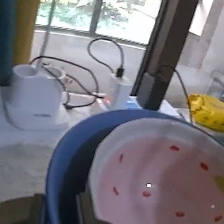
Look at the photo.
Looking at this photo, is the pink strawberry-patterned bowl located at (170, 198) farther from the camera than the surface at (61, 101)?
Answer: nope
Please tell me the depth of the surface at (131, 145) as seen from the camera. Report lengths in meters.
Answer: approx. 0.176 meters
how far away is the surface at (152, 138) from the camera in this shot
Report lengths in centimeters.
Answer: approx. 18.5 centimeters
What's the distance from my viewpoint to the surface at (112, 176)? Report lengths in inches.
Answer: approx. 6.5 inches
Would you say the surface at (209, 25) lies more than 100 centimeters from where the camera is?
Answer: yep
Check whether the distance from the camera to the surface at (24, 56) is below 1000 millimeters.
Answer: yep
